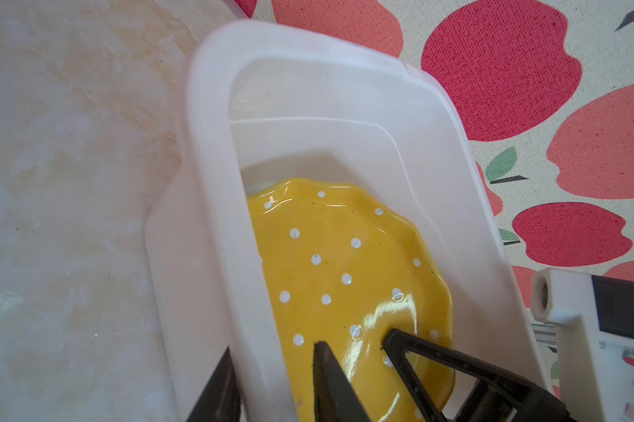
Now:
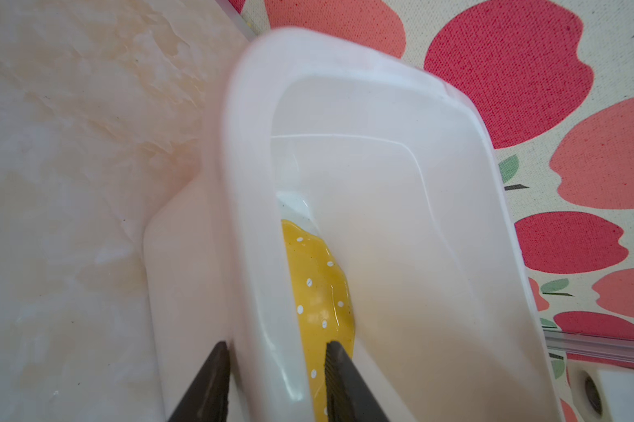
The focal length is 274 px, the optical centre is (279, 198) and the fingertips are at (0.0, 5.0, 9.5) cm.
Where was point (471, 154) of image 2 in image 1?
[442, 132]
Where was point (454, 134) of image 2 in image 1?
[423, 112]
